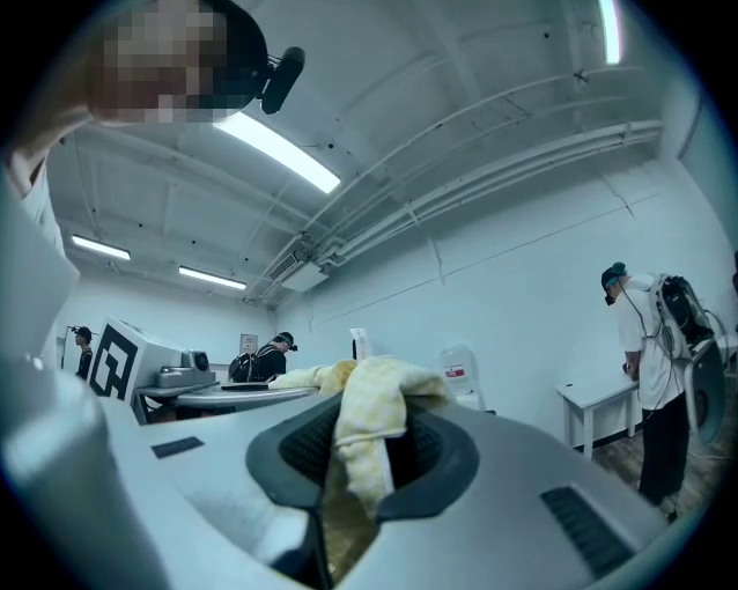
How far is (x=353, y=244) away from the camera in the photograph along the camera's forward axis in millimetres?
2061

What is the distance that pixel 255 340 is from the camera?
12.038ft

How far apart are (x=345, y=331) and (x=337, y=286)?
803 mm

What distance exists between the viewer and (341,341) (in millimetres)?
2553

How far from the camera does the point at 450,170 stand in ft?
6.240

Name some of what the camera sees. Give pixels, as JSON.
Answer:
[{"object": "cloth", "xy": [367, 433]}]

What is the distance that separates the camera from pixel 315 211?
7.769 feet

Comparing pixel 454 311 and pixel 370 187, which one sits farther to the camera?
pixel 370 187

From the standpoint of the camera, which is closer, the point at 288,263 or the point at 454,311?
the point at 454,311

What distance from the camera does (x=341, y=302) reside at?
2.750m

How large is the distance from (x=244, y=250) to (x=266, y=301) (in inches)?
73.19

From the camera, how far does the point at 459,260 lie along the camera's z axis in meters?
1.746

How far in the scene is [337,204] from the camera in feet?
7.561

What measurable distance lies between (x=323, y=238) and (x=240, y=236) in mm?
1427

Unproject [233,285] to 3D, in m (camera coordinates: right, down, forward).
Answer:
(-2.296, -0.177, 2.525)

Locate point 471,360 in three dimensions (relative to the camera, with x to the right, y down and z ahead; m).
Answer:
(0.925, 0.588, 1.388)

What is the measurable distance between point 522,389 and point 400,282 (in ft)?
5.592

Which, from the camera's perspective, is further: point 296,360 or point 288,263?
point 296,360
